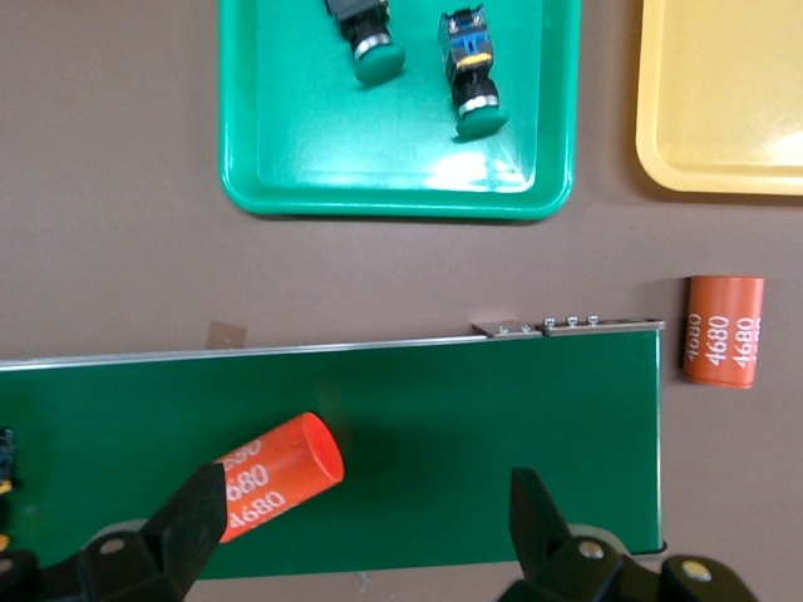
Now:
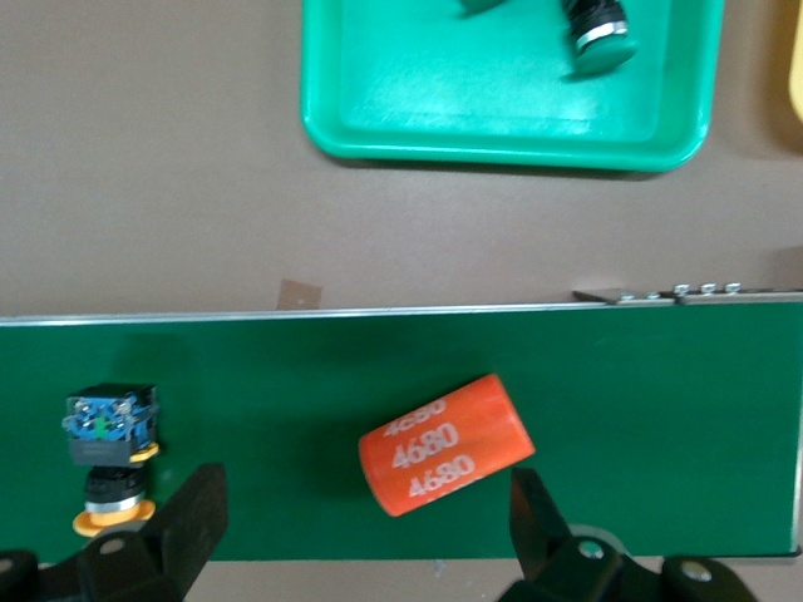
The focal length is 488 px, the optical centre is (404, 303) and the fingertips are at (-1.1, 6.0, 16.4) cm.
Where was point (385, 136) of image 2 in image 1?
[298, 193]
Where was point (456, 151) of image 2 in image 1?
[360, 205]
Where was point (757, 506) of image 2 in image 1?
[626, 508]
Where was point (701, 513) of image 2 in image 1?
[578, 517]
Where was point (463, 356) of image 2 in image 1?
[358, 387]
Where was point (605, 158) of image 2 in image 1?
[489, 209]
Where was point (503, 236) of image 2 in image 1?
[407, 277]
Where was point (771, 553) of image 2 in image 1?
[640, 551]
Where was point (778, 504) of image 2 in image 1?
[644, 505]
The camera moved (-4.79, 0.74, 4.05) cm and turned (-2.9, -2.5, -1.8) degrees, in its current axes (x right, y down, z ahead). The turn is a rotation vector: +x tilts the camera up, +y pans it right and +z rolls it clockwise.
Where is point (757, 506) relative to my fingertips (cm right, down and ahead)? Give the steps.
Same point in image 1: (626, 508)
Lens distortion: small
Corrected for the turn = (626, 508) rotated by (2.9, 2.5, 1.8) degrees = (641, 491)
Disparity in x = 641 − 757 = -116 px
Pixels from centre = 641 − 404 = 237 px
Depth = (focal length × move right − pixels from centre × move ahead) / disparity = (488 × (-4.79) − 237 × 4.05) / (-116) = (-2337.52 − 959.85) / (-116) = -3297.37 / (-116) = 28.4 cm
Right of the camera ≈ 20.8 cm
Down from the camera ≈ 12.0 cm
From the fingertips = (right, down, depth) − fingertips = (20.8, 12.0, 28.4) − (-1.1, 6.0, 16.4) = (21.9, 6.0, 12.0) cm
Between the fingers? no
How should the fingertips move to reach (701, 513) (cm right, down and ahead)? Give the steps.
Same point in image 1: (578, 517)
Lens distortion: small
Corrected for the turn = (578, 517) rotated by (2.9, 2.5, 1.8) degrees = (592, 497)
Disparity in x = 592 − 701 = -109 px
Pixels from centre = 592 − 404 = 188 px
Depth = (focal length × move right − pixels from centre × move ahead) / disparity = (488 × (-4.79) − 188 × 4.05) / (-109) = (-2337.52 − 761.4) / (-109) = -3098.92 / (-109) = 28.4 cm
Right of the camera ≈ 17.6 cm
Down from the camera ≈ 12.4 cm
From the fingertips = (right, down, depth) − fingertips = (17.6, 12.4, 28.4) − (-1.1, 6.0, 16.4) = (18.7, 6.4, 12.0) cm
Between the fingers? no
